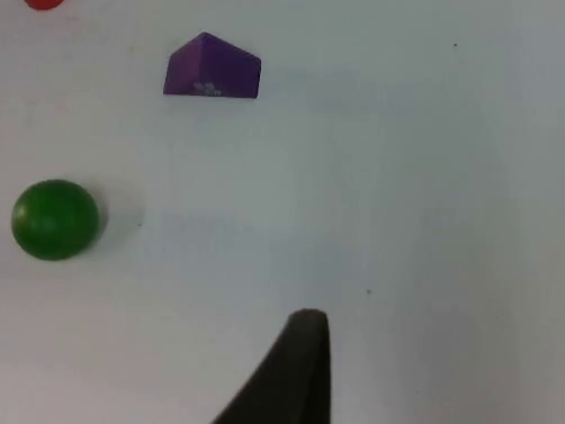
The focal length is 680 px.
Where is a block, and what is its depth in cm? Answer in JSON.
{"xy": [208, 66], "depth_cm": 40.6}
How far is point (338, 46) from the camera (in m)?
0.44
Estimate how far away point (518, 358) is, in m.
0.37
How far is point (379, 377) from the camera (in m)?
0.36
